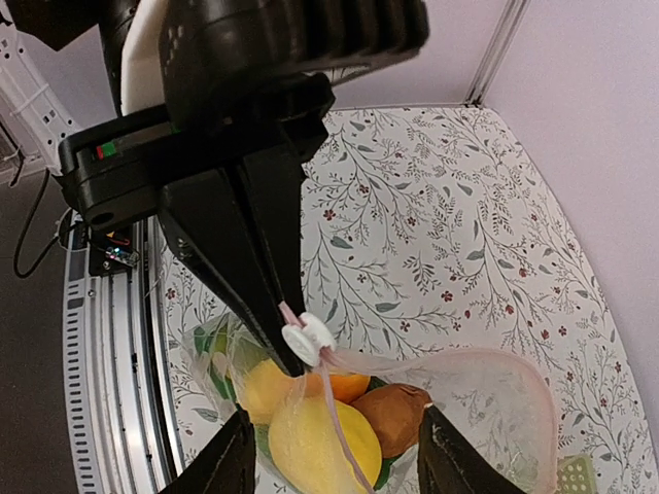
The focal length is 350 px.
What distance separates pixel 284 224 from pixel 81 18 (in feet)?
0.520

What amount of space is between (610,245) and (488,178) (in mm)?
263

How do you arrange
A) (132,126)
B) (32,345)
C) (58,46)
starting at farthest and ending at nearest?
(32,345) > (58,46) > (132,126)

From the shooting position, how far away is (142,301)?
0.419 m

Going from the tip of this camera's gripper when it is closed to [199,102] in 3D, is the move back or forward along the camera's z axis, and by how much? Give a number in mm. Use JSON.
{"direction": "back", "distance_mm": 39}

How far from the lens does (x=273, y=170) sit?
108mm

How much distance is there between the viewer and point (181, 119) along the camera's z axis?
6.6cm

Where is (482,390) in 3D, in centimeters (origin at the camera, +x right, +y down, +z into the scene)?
(19.6, 18.9, 39.9)

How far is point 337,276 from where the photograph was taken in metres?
0.469

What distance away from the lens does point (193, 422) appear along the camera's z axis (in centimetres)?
35.4

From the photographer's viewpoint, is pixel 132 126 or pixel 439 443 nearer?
pixel 439 443

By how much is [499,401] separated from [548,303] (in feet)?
0.628

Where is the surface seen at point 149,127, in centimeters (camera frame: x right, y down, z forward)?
(-5.7, -3.7, 9.6)

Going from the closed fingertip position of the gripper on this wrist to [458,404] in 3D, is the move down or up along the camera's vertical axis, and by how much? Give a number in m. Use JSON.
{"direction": "down", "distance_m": 0.150}

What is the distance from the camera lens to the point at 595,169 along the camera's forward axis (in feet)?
1.610

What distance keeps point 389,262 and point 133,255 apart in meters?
0.361

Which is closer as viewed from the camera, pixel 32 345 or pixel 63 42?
pixel 63 42

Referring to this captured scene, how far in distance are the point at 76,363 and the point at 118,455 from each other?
13.4cm

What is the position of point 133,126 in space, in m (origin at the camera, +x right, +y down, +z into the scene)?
(-0.061, -0.037, 0.093)

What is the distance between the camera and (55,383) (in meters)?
0.342

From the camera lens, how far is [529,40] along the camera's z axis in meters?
0.550

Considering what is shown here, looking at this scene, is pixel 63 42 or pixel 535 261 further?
pixel 535 261

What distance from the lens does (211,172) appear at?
0.098m

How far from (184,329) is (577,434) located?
576 millimetres

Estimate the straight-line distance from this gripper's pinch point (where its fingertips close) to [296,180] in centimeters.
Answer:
7.7

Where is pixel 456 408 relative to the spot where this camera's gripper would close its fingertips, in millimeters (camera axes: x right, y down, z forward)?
(157, 154, 297)

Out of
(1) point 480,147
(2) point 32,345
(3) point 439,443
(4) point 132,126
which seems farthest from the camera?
(1) point 480,147
